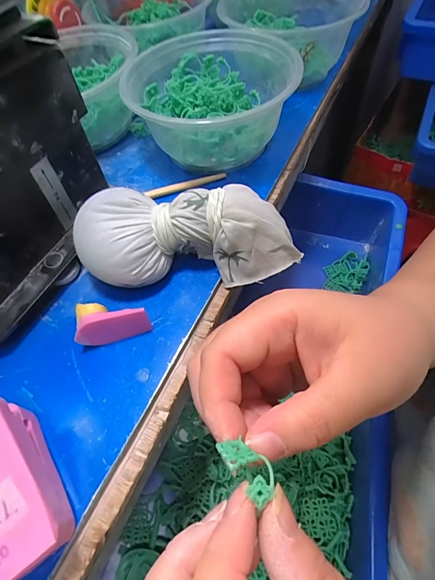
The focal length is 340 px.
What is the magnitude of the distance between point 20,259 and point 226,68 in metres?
0.233

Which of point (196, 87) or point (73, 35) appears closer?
point (196, 87)

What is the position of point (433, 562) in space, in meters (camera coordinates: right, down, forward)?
(0.124, 0.156, 0.194)

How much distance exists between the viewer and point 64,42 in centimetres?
32.9

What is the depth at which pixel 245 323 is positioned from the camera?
0.137 meters

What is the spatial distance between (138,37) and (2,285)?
0.937ft

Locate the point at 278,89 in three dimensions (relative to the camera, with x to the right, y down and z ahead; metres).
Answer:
(0.050, -0.165, 0.278)

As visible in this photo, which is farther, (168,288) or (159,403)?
(168,288)

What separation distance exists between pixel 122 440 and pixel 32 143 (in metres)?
0.170

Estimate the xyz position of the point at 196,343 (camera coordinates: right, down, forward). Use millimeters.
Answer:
(-13, 33, 209)

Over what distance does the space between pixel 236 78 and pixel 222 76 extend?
0.049ft

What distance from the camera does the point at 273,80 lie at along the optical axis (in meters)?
0.283

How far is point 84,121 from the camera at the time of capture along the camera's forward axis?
0.282m

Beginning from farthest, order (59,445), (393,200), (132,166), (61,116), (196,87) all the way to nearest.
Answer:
(393,200)
(132,166)
(196,87)
(61,116)
(59,445)

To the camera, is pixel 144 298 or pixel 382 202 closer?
pixel 144 298

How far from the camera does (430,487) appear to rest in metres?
0.203

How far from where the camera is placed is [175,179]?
11.11 inches

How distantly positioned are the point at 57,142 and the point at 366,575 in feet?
1.137

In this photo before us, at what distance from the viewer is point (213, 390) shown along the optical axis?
0.418 ft

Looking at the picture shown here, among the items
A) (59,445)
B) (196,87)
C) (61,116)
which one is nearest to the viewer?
(59,445)

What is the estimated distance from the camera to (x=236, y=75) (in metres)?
0.294

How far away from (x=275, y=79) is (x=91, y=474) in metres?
0.310

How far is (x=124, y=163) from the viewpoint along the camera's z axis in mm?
302
